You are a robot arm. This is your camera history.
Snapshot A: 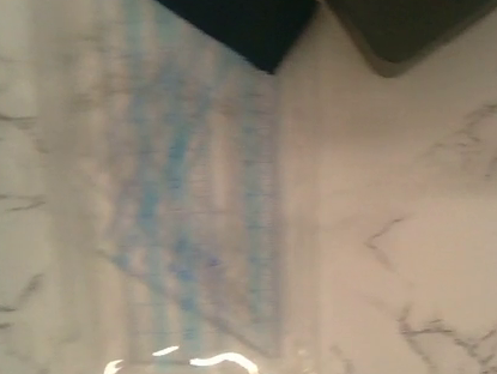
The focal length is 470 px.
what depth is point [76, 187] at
17 centimeters
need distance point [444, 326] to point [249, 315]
6 centimeters
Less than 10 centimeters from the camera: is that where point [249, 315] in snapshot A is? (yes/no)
No
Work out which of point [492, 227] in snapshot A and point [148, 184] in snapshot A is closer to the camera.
Point [492, 227] in snapshot A
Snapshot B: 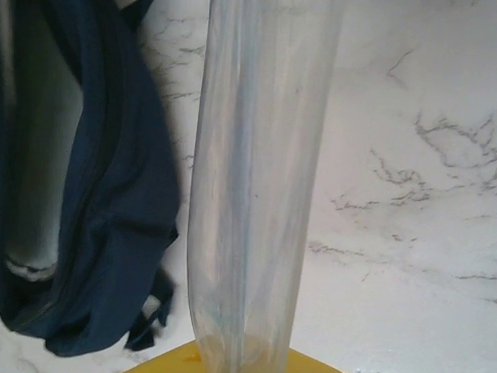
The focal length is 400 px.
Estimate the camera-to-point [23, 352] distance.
46 centimeters
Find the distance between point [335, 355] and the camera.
22 centimeters
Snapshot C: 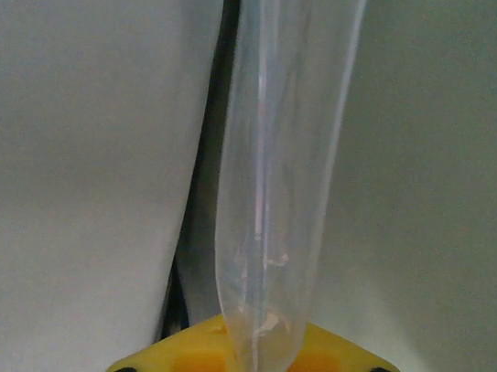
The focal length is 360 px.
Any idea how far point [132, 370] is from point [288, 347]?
3 centimeters
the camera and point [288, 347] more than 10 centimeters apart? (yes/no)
No
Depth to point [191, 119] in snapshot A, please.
15 centimeters
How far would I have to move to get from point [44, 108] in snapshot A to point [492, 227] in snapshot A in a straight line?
15 centimeters
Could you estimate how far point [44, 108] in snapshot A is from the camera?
17 centimeters
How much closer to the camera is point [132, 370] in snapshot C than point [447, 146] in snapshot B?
12 centimeters
